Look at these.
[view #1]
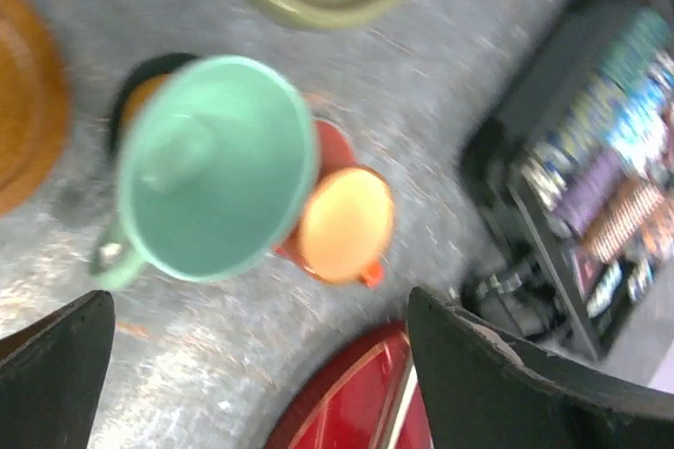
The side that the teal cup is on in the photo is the left.
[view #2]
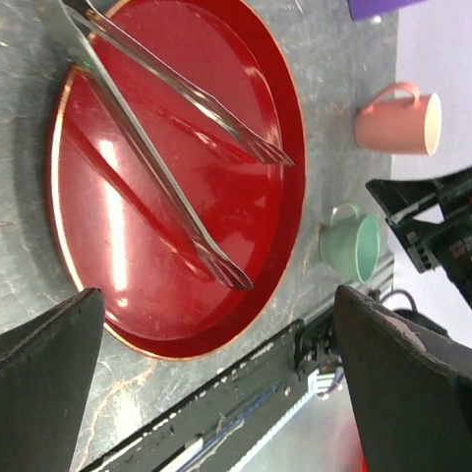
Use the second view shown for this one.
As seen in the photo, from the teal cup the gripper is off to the left.
